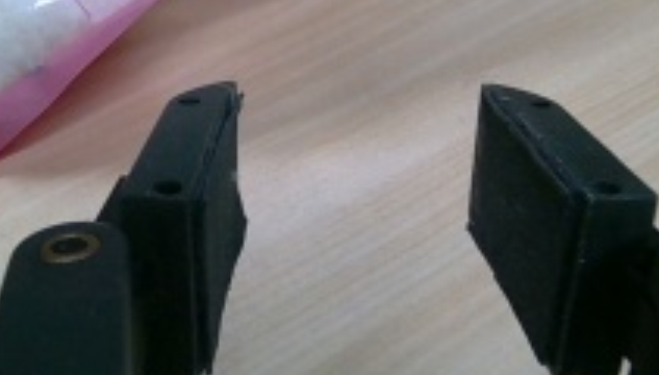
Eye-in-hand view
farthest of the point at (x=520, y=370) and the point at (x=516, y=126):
The point at (x=520, y=370)
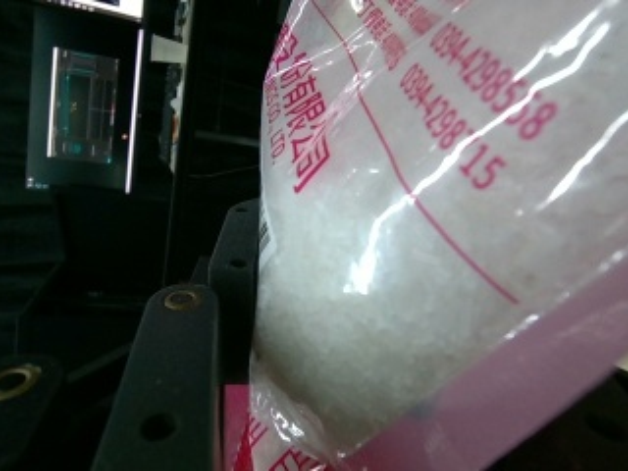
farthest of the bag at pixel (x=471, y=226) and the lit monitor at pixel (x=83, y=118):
The lit monitor
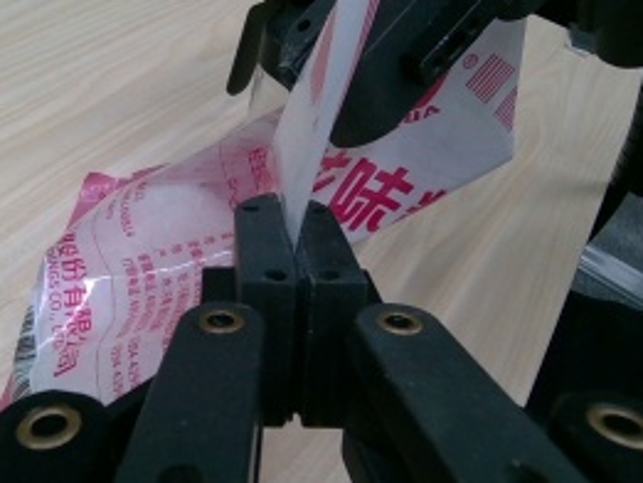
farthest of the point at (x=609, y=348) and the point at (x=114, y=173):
The point at (x=609, y=348)
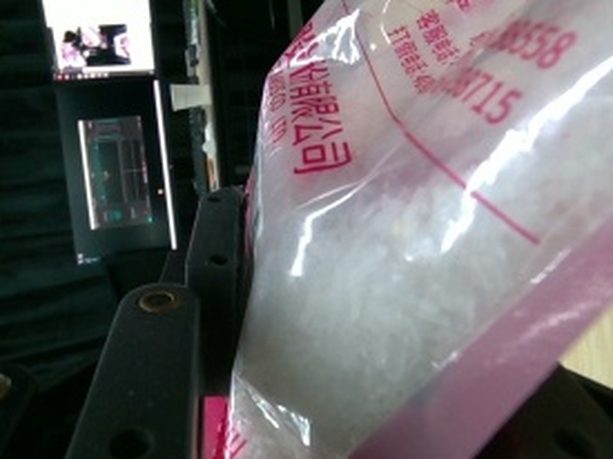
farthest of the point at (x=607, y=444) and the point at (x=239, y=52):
The point at (x=239, y=52)
